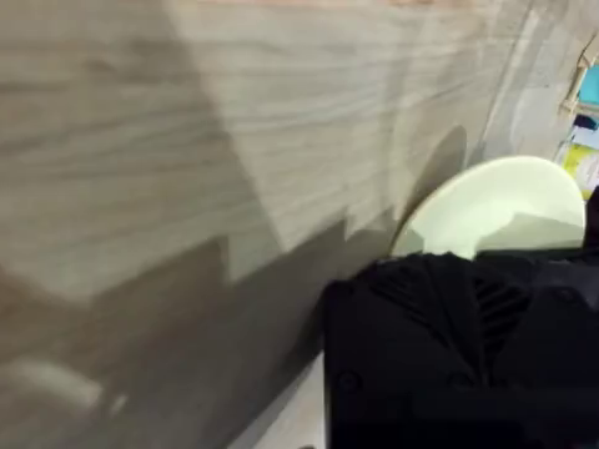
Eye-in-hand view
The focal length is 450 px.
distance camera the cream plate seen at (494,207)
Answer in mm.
205
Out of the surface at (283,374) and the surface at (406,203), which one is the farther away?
surface at (406,203)
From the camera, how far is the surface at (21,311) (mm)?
64
